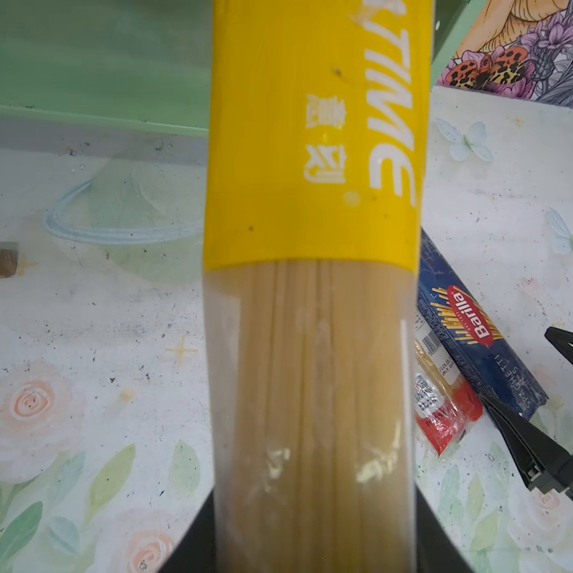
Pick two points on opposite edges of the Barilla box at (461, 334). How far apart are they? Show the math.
Physical size ≈ 6.8 cm
Endpoints: (445, 347), (488, 315)
Size in pixels = √((488 - 445)² + (347 - 315)²) = 54 px
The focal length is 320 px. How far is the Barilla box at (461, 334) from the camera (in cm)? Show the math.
Distance from the camera = focal length × physical size / size in pixels = 320 × 6.8 / 54 = 40.3 cm
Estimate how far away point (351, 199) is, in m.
0.069
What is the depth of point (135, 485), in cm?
30.8
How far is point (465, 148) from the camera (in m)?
0.560
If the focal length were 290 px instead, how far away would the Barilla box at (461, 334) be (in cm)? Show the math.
Distance from the camera = focal length × physical size / size in pixels = 290 × 6.8 / 54 = 36.5 cm
